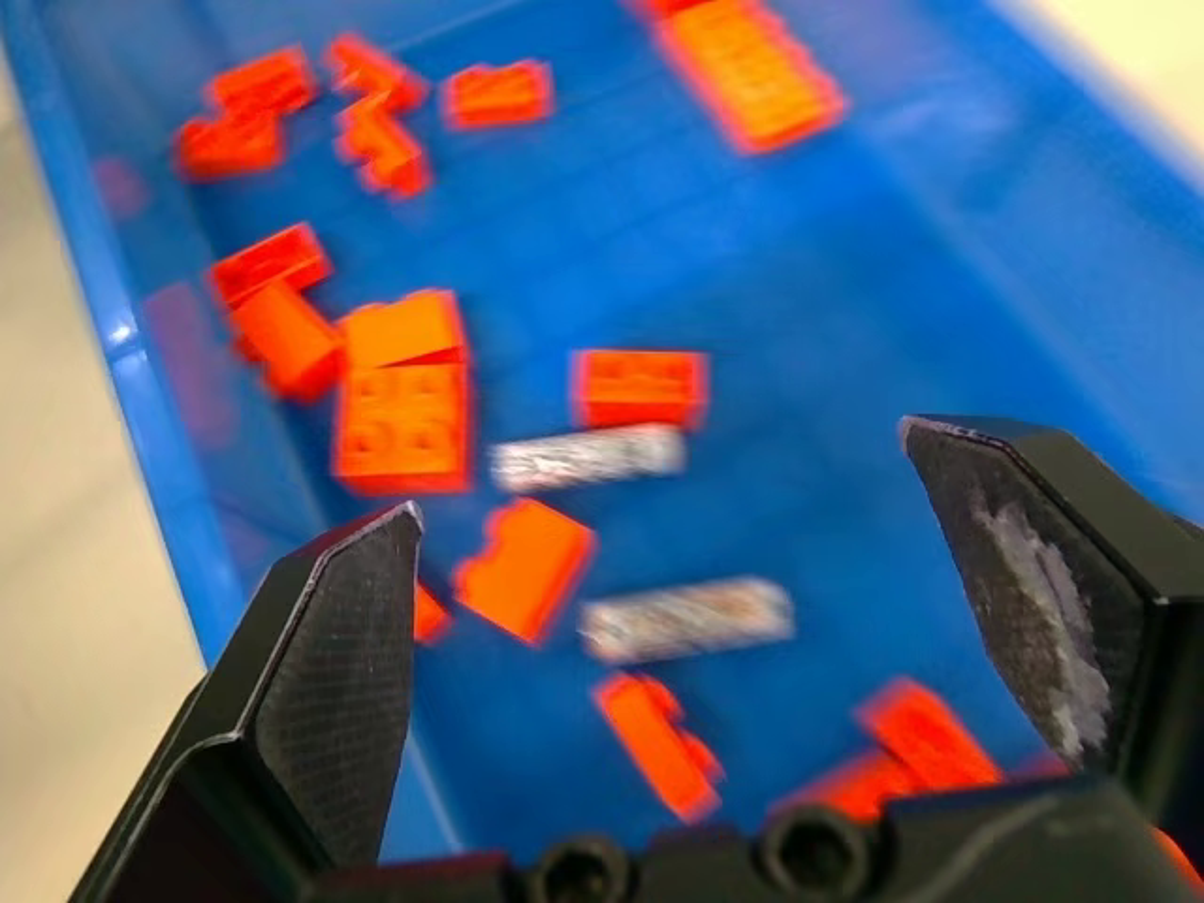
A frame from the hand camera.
What would the battery at column 734, row 612 measure tip to tip? No need to be exact. Tell me briefly.
Answer: Tip to tip, the battery at column 734, row 612 measures about 5 cm.
